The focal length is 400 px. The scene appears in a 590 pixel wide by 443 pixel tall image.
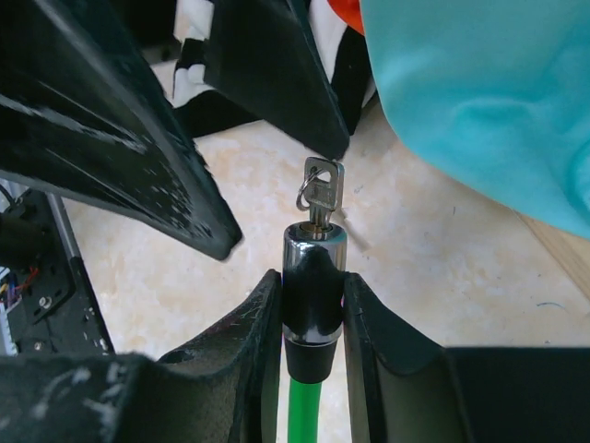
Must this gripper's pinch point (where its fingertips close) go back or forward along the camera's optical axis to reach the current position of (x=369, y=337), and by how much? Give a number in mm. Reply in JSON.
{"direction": "back", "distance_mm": 64}

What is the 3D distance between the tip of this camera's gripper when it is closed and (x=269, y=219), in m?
0.27

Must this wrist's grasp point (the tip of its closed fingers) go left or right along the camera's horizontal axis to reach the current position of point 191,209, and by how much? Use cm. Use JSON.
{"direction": "left", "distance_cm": 3.6}

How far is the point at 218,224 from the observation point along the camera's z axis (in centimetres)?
10.6

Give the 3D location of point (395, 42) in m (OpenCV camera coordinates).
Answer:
(0.066, -0.117, 0.256)

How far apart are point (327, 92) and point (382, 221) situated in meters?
0.22

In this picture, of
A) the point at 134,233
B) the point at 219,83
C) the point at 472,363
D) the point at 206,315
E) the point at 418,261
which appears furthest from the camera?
the point at 134,233

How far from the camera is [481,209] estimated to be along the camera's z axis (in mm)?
323

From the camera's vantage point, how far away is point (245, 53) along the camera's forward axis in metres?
0.17

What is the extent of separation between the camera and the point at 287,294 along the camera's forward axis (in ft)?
0.44

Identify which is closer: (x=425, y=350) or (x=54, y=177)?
(x=425, y=350)

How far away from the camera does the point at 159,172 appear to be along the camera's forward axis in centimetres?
10.3

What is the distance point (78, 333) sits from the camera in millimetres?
472

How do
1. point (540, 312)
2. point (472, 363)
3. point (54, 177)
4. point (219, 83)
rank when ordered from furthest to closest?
point (540, 312) > point (219, 83) > point (54, 177) > point (472, 363)

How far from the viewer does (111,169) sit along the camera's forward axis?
0.11m

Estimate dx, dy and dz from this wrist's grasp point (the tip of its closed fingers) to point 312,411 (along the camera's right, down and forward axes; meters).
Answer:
(-0.002, 0.051, 0.004)

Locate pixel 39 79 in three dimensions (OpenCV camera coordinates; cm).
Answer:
(-6.2, -3.5, 10.3)

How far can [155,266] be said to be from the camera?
458 millimetres

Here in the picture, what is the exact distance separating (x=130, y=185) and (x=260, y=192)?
0.32 metres

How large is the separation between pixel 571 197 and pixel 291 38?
21.8 centimetres

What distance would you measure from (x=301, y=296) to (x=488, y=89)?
232 mm

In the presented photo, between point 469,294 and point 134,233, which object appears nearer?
point 469,294

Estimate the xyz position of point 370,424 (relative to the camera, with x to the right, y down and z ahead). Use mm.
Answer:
(14, 38, 73)

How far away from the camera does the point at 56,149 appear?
115mm

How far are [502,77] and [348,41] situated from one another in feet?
0.49

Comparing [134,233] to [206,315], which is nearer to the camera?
[206,315]
